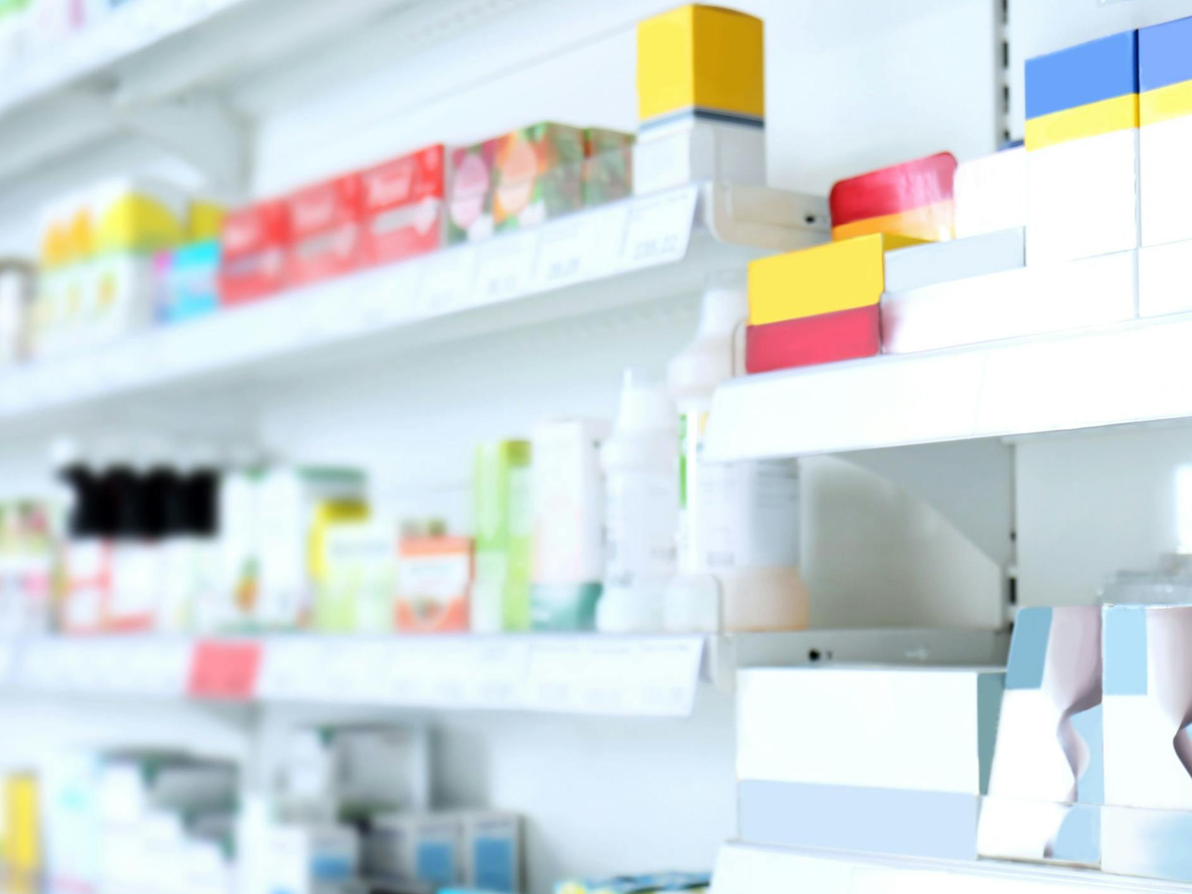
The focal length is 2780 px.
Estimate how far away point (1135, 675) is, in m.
1.089
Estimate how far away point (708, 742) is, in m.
1.566
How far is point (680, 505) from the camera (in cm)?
134.8
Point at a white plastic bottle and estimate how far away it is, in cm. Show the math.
Position in the image: (730, 500)
Endpoints: (706, 291), (744, 632)
Size in pixels = sqrt((744 - 706)^2 + (632 - 291)^2) = 343 px
Physical size ≈ 16.1 cm
Distance = focal length * physical size / size in pixels = 2780 * 16.1 / 343 = 130.5 cm
